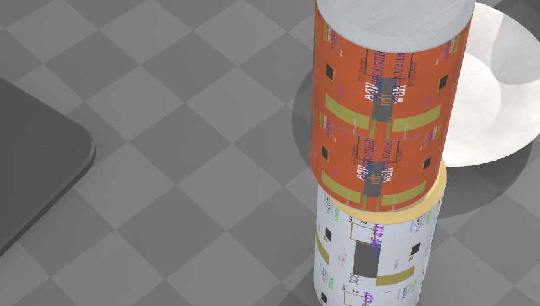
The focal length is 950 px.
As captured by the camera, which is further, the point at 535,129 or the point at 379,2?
the point at 535,129

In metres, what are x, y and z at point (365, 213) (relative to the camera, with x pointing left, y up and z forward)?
(-0.048, -0.030, 0.471)

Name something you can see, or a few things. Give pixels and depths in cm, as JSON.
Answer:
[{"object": "can", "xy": [384, 96], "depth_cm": 39.6}]

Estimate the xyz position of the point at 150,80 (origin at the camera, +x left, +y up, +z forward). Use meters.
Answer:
(0.087, 0.053, 0.689)

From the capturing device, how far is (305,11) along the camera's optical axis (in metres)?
0.730

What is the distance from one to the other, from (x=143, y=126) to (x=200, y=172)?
0.190 feet

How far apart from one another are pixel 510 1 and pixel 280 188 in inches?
9.88

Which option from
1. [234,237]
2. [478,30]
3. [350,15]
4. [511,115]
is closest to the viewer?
[350,15]

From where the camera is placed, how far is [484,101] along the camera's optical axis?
66.7 cm

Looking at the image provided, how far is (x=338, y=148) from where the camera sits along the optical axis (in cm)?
43.7

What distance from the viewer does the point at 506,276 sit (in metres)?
0.586

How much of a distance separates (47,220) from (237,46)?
196 mm

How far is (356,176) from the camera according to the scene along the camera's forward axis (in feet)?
1.459

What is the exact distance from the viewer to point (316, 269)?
55.7cm

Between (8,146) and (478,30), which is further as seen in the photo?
(478,30)

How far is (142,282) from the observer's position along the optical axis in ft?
1.925

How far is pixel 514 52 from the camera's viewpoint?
2.238 ft

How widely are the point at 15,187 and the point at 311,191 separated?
19.5 cm
